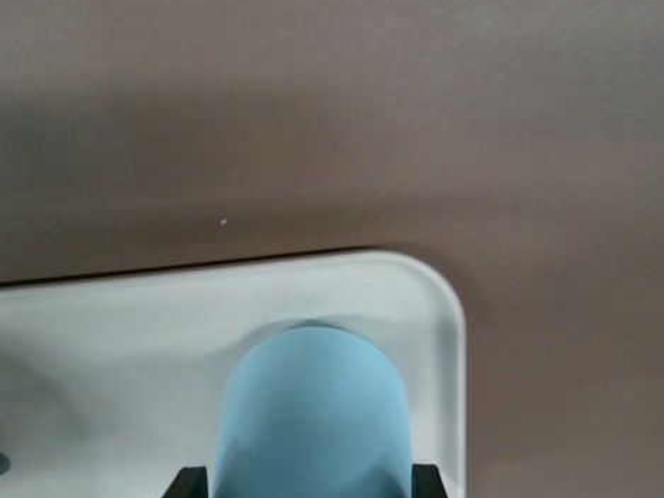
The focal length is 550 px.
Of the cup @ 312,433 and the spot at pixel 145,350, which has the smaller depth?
The cup @ 312,433
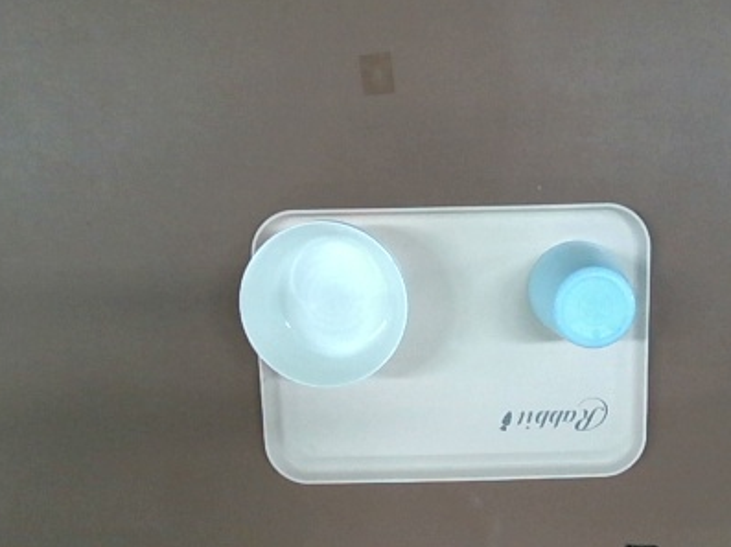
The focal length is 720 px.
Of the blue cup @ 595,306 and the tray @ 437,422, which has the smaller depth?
The blue cup
